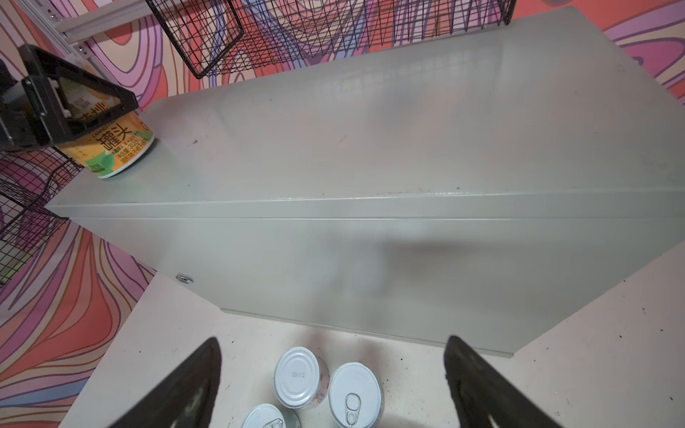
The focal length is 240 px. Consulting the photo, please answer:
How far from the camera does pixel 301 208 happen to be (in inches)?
6.79

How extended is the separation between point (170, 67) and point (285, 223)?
1.866ft

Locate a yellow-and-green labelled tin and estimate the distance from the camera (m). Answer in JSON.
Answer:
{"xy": [118, 148], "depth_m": 0.255}

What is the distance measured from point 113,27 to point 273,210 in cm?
57.9

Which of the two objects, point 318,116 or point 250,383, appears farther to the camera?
point 250,383

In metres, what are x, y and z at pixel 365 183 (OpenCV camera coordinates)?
(0.024, -0.018, 0.157)

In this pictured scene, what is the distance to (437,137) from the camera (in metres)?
0.164

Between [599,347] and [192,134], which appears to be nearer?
[192,134]

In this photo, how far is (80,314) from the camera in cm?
56.9

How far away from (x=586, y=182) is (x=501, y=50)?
143 millimetres

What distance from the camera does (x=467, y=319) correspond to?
0.916 ft

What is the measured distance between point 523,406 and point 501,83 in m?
0.197

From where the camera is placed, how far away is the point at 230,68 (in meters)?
0.507

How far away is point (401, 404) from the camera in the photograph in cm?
36.1

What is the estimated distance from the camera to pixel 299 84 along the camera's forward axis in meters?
0.275

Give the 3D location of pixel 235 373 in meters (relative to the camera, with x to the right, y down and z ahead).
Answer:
(-0.175, 0.283, 0.453)

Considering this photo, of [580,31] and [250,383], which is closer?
[580,31]

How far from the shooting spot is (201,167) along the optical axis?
22.6cm
